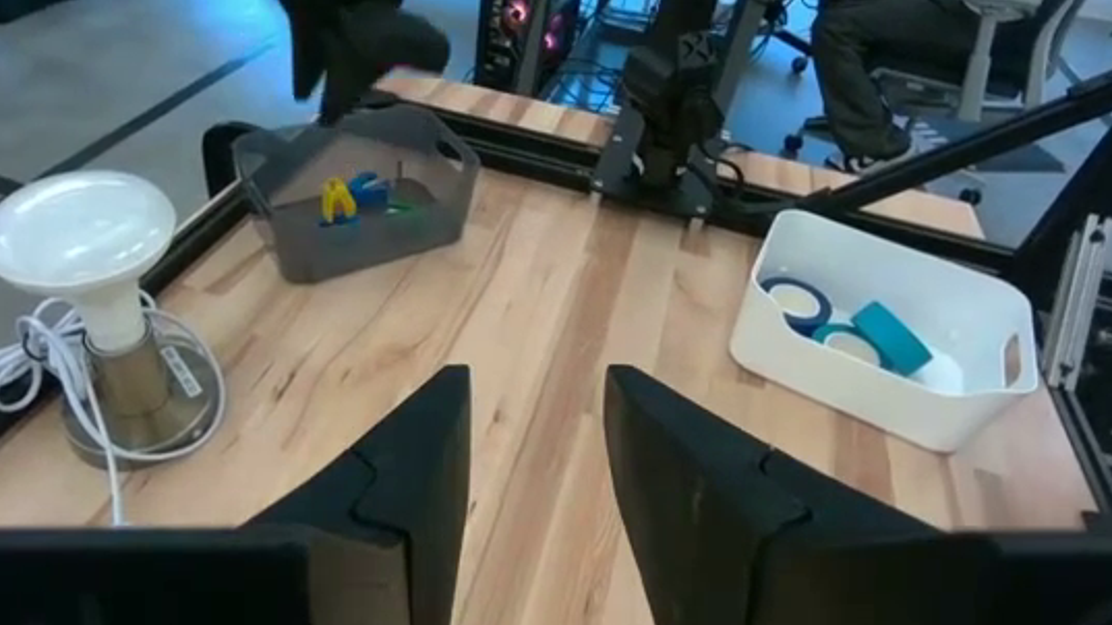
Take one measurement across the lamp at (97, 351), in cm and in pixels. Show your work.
Physical span ≈ 18.2 cm
Edge pixels: (49, 178), (130, 467)
Apparent span = √((130 − 49)² + (467 − 178)²) = 300 px
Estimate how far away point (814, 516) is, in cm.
6.0
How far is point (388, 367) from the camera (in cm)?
51.8
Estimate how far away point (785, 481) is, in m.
0.07
